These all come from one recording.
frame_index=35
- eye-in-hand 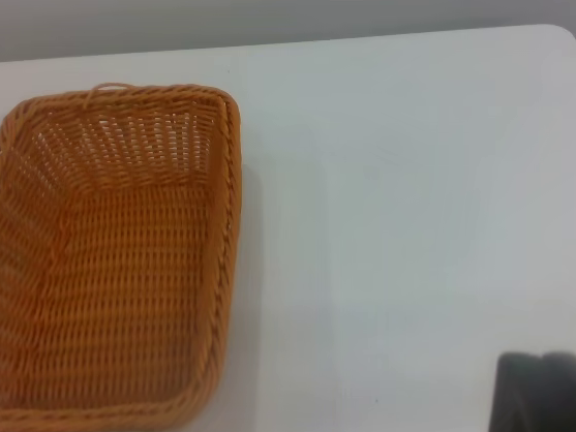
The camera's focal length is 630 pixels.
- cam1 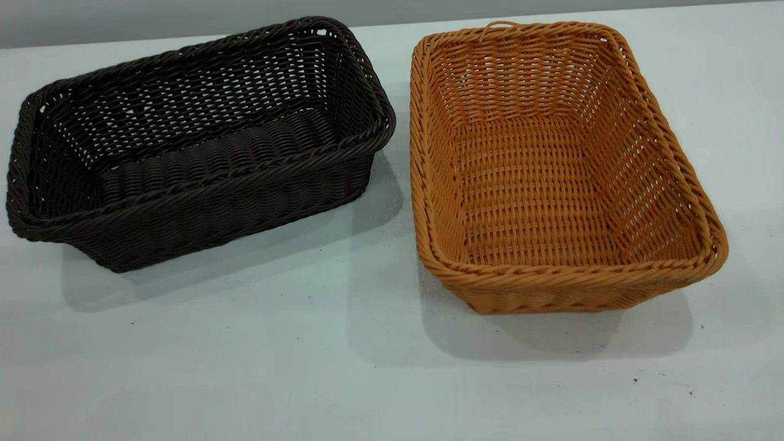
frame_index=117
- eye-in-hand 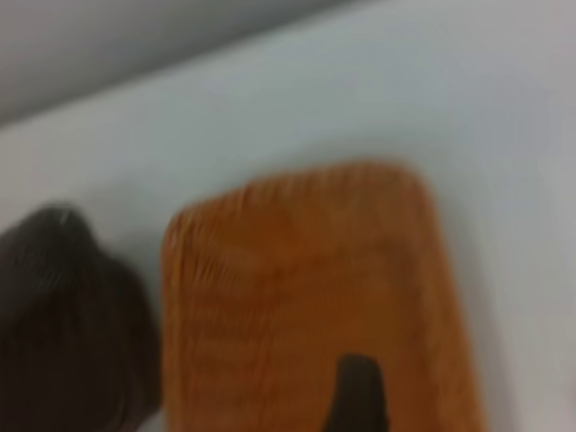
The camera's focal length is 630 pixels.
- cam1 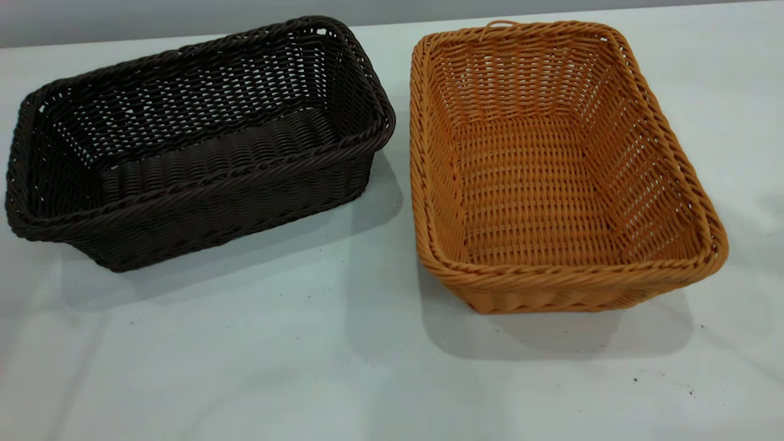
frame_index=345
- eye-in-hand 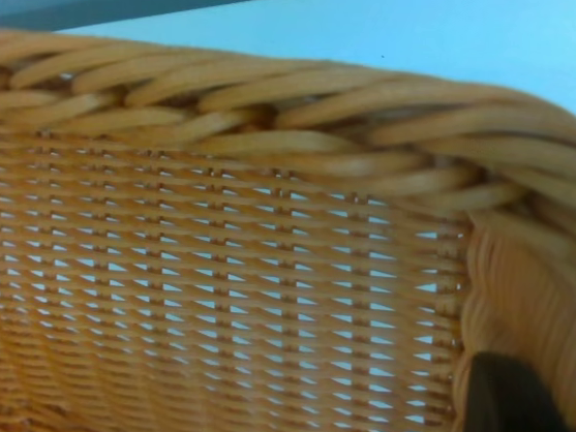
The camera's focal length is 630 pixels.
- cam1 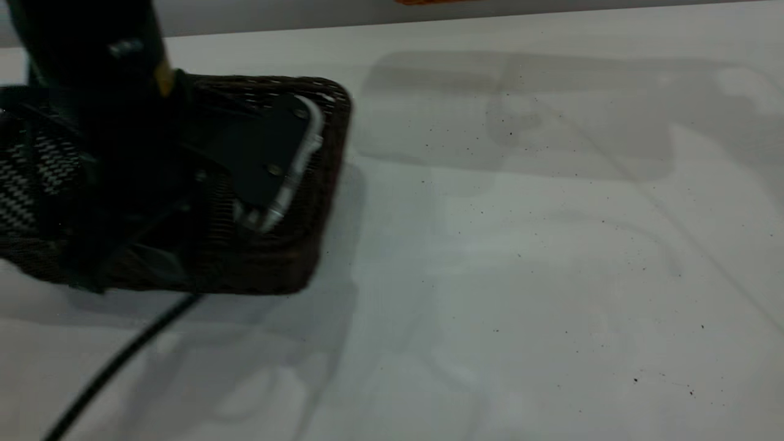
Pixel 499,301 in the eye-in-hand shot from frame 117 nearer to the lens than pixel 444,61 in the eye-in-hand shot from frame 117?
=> Yes.
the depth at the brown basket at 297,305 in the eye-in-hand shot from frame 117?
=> 18.0 in.
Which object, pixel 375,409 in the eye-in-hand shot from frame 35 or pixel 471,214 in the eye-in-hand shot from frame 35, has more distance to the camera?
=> Pixel 471,214 in the eye-in-hand shot from frame 35.
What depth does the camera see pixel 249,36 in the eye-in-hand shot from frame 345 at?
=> 17.6 in.
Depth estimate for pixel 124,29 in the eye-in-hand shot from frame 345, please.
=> 19.4 in.
